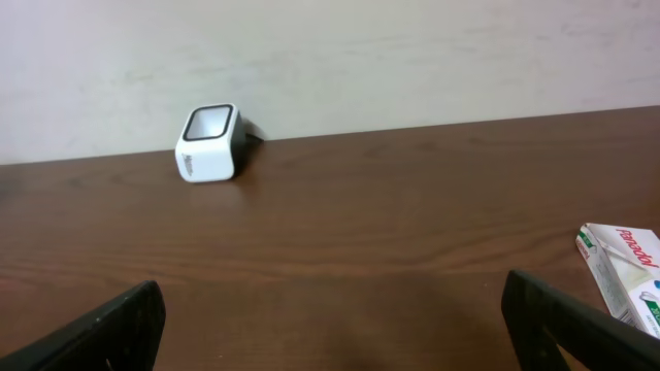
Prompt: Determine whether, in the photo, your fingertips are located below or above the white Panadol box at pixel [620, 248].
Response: below

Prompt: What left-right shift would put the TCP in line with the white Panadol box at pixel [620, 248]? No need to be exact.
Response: right 23 cm

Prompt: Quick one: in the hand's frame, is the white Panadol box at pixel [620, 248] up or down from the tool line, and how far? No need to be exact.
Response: down 9 cm

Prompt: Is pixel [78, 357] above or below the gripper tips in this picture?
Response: below

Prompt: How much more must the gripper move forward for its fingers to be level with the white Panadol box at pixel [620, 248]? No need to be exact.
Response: 15 cm

